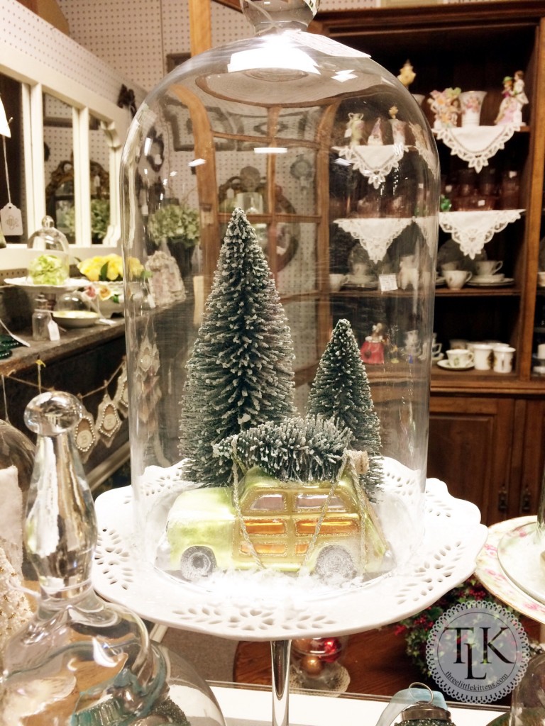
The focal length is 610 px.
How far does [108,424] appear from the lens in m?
1.85

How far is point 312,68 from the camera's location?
648 mm

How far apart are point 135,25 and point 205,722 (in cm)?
297

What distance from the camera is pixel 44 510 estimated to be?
1.10 ft

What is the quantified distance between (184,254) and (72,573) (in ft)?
1.47

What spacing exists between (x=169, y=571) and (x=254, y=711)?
0.76ft

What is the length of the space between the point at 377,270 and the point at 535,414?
1606mm

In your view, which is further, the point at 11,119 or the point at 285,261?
the point at 11,119

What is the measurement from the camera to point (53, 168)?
6.70 feet

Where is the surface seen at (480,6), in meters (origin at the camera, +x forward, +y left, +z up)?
(1.92, -0.65, 1.12)

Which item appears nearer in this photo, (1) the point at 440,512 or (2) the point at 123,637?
(2) the point at 123,637

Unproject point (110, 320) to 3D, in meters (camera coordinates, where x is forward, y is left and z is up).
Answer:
(1.98, 0.52, 0.14)

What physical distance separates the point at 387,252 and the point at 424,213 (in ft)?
0.22

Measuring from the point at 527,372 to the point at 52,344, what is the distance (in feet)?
5.11

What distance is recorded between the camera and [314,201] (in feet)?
2.47

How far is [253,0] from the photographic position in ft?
1.95

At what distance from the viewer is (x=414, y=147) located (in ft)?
2.37

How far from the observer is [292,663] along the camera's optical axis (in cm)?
130

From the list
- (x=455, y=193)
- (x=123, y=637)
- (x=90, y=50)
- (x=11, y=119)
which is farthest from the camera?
(x=90, y=50)

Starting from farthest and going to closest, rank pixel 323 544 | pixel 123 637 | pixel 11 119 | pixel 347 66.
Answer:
pixel 11 119 > pixel 347 66 > pixel 323 544 > pixel 123 637

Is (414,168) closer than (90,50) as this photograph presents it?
Yes

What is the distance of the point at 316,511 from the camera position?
0.57 meters

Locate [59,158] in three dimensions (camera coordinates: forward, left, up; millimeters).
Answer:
(2086, 722, 696)
